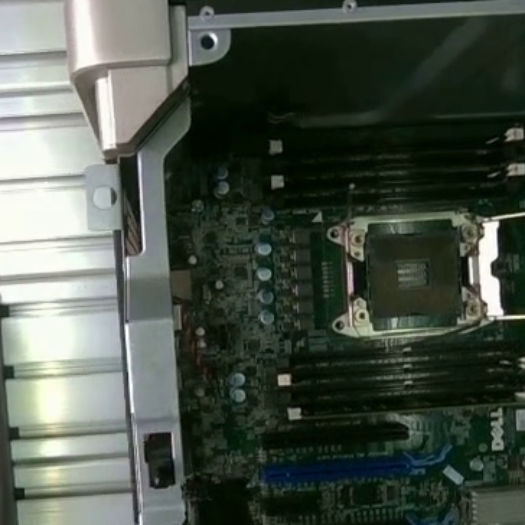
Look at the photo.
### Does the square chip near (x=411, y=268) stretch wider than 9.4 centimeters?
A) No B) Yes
A) No

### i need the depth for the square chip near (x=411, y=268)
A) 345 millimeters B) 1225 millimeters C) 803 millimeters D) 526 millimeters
A) 345 millimeters

